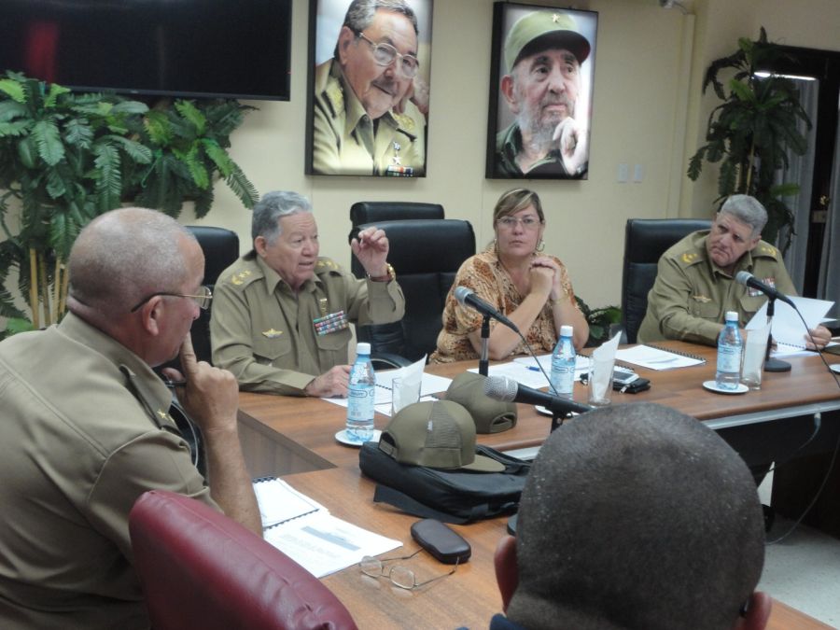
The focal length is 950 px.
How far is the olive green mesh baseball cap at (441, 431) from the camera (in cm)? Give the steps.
Edge pixels: (389, 455), (497, 461)
Real size ≈ 21.5 cm
Size in the image = √((497 − 389)² + (461 − 455)²) = 108 px
Distance from the camera = focal length × real size ÷ size in the image = 950 × 21.5 ÷ 108 = 189.1 cm
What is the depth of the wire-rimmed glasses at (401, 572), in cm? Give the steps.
Edge pixels: (366, 577), (461, 563)
Real size ≈ 15.6 cm
Size in the image = √((461 − 366)² + (577 − 563)²) = 96 px
Distance from the camera = focal length × real size ÷ size in the image = 950 × 15.6 ÷ 96 = 154.4 cm
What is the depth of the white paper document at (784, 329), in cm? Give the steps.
Edge pixels: (814, 298), (775, 351)
Real size ≈ 24.5 cm
Size in the image = √((814 − 775)² + (351 − 298)²) = 66 px
Distance from the camera = focal length × real size ÷ size in the image = 950 × 24.5 ÷ 66 = 352.7 cm
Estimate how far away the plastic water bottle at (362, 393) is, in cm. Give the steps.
Edge pixels: (363, 342), (359, 442)
Real size ≈ 23.1 cm
Size in the image = √((363 − 359)² + (442 − 342)²) = 100 px
Distance from the camera = focal length × real size ÷ size in the image = 950 × 23.1 ÷ 100 = 219.4 cm
